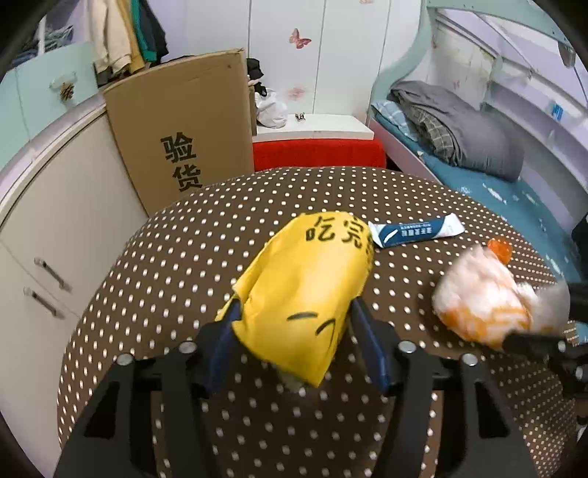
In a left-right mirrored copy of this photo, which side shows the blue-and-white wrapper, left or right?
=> left
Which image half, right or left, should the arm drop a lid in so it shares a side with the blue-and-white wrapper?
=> right
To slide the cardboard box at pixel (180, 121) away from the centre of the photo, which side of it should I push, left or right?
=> right
